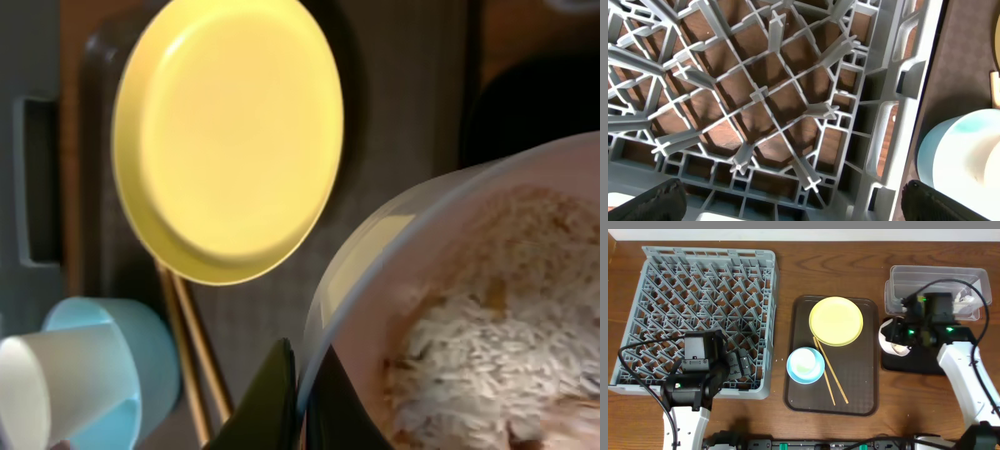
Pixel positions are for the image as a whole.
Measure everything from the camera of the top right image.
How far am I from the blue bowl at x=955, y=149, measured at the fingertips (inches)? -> 7.3 in
